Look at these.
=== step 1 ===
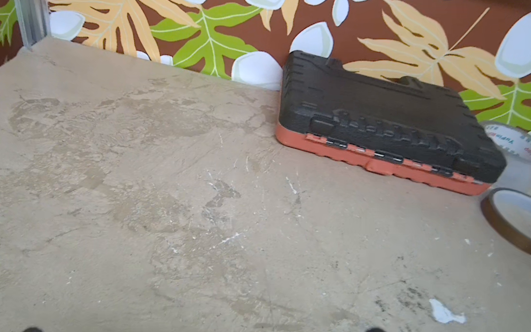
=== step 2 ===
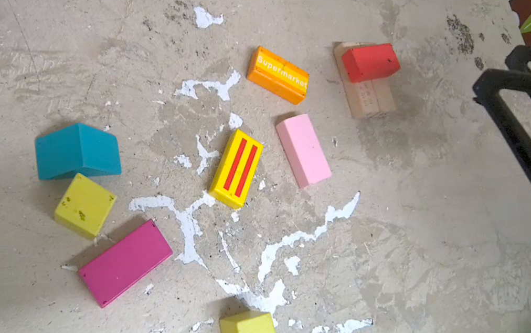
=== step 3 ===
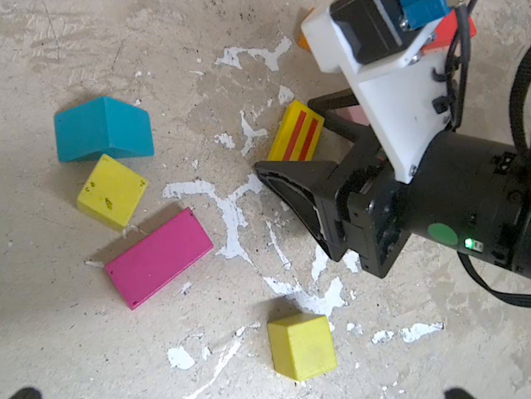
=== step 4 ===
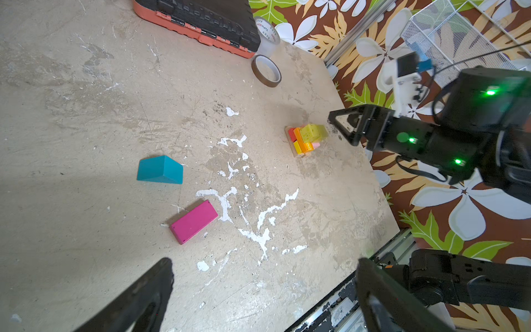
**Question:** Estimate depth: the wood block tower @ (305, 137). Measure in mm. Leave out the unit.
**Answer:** 423

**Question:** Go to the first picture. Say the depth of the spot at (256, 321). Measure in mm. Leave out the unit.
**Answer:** 261

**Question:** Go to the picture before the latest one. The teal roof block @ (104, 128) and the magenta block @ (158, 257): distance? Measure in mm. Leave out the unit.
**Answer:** 77

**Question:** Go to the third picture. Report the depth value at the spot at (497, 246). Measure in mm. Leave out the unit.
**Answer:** 200

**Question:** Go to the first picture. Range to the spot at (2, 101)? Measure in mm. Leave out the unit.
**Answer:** 353

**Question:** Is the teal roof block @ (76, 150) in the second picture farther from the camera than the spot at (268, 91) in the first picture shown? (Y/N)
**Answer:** N

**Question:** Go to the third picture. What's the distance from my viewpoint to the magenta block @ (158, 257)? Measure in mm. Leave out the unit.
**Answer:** 238

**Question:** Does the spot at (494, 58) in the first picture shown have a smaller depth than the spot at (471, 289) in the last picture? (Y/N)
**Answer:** N

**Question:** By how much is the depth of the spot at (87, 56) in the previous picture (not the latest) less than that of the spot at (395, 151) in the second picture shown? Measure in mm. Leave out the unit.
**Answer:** 166

